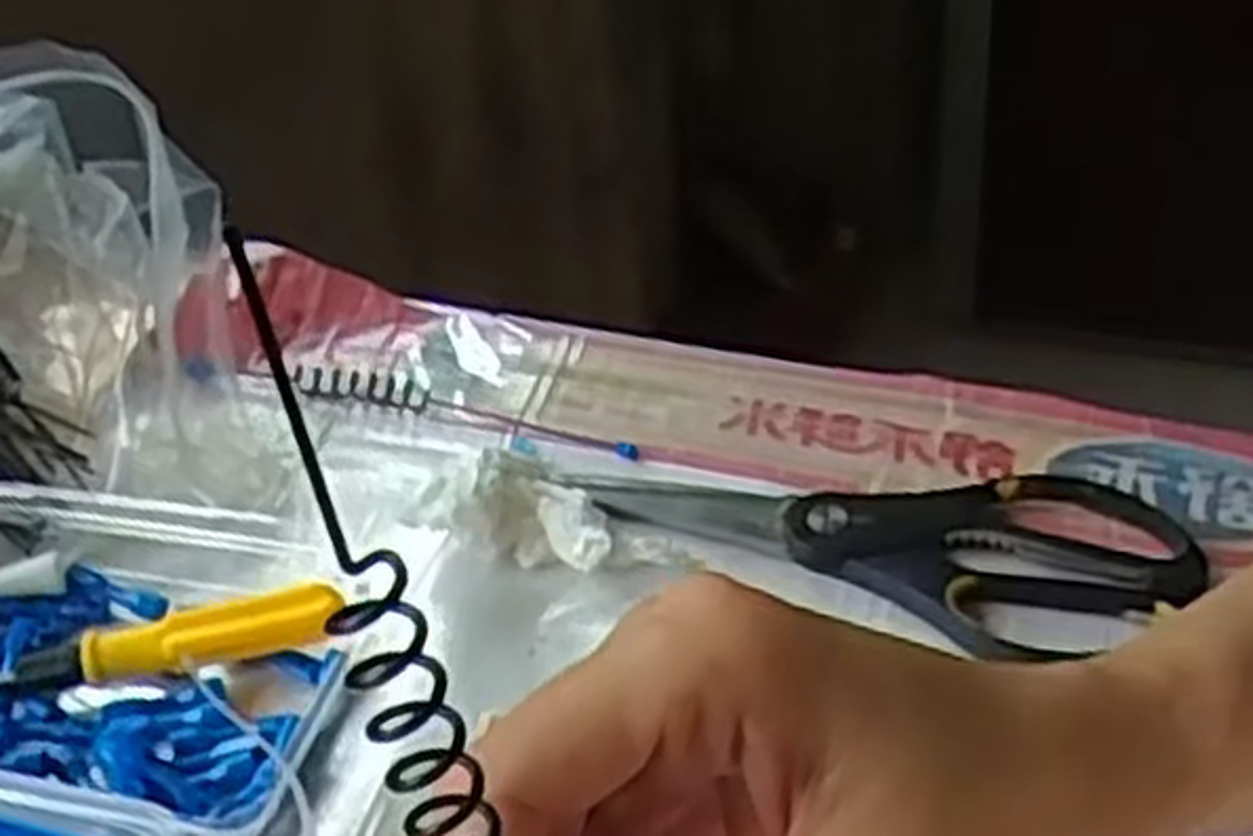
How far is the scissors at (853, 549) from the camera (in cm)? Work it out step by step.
Edges: (605, 515), (1163, 511)
Actual span across the view ≈ 18.6 cm
Apparent span = sqrt((1163 - 605)^2 + (515 - 511)^2) = 558 px
Focal length ≈ 1550 px
Distance from the camera = focal length * actual span / apparent span = 1550 * 18.6 / 558 = 51.7 cm
